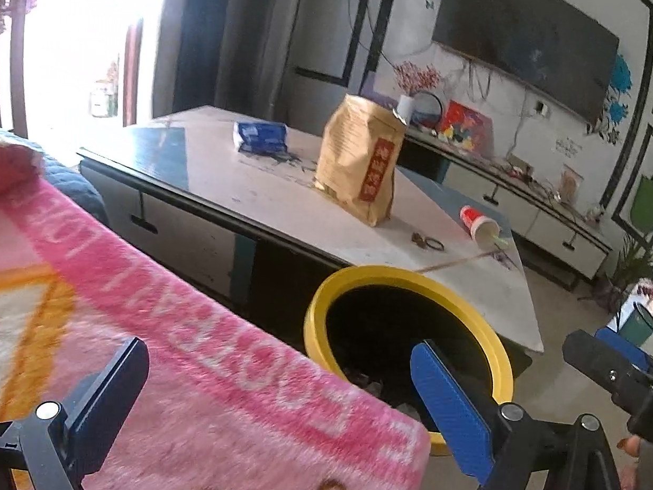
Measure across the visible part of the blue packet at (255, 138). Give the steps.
True span: about 16.0 cm
Endpoints: (233, 138), (286, 138)
Apparent span = 286 - 233 = 53 px
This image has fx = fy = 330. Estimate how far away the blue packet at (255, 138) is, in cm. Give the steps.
Depth = focal length * true span / apparent span = 330 * 16.0 / 53 = 99.6 cm
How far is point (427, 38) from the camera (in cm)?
159.8
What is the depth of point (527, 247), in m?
1.588
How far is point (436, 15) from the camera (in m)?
1.490
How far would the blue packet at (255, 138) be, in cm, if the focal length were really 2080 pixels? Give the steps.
Depth = focal length * true span / apparent span = 2080 * 16.0 / 53 = 627.9 cm
